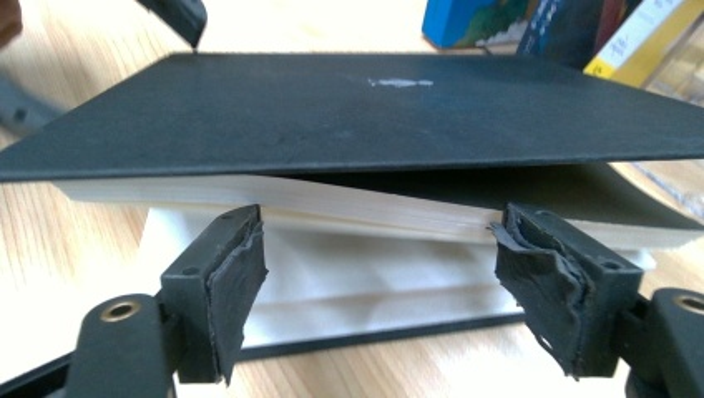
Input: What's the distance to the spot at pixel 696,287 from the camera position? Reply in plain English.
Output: The spot at pixel 696,287 has a depth from the camera of 170 millimetres.
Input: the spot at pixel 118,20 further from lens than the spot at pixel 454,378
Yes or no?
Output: yes
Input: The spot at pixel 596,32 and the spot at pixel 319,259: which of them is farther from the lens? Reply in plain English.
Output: Of the spot at pixel 596,32 and the spot at pixel 319,259, the camera is farther from the spot at pixel 596,32.
